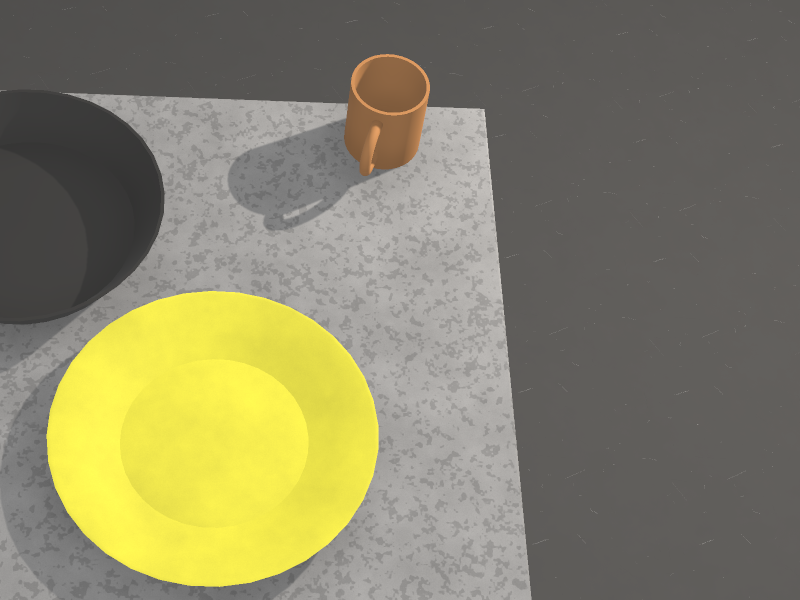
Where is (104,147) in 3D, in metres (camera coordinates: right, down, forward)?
(-0.264, -0.136, 1.289)

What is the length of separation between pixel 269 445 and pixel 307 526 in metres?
0.081

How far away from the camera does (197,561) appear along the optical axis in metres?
1.097

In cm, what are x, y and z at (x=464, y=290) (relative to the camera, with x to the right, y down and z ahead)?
(5.7, -0.8, 127.3)

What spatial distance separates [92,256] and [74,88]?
3.931 feet

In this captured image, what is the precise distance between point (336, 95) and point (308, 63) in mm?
82

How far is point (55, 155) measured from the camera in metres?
1.296

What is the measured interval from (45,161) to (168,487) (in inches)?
13.35

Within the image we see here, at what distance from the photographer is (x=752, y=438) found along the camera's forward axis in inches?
85.18

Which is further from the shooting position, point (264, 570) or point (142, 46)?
point (142, 46)

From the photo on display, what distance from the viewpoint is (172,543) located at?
1.108 m

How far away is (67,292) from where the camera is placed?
1.222 meters

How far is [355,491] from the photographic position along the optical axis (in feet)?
3.730

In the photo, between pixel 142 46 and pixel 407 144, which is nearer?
pixel 407 144

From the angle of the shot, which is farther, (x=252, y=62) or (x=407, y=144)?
(x=252, y=62)

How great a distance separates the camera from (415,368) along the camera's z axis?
122.6 centimetres

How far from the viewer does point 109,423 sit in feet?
3.803
